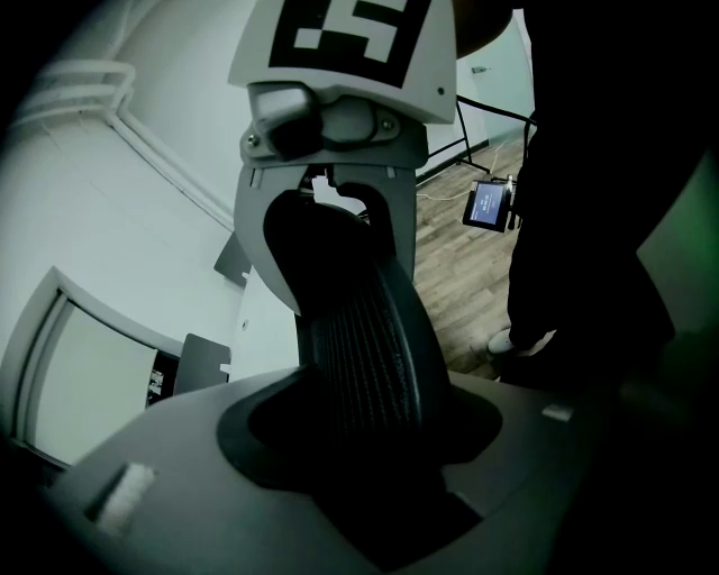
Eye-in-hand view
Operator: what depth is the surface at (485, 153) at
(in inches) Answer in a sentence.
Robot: In this image, the depth of the surface at (485, 153) is roughly 58.4 in.
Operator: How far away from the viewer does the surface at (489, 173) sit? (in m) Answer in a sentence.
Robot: In this image, the depth of the surface at (489, 173) is roughly 1.318 m.
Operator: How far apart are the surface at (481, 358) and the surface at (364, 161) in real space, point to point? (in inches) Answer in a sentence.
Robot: Measured point to point, the surface at (481, 358) and the surface at (364, 161) are 44.5 in apart.
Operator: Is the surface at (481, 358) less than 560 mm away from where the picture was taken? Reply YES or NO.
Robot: NO
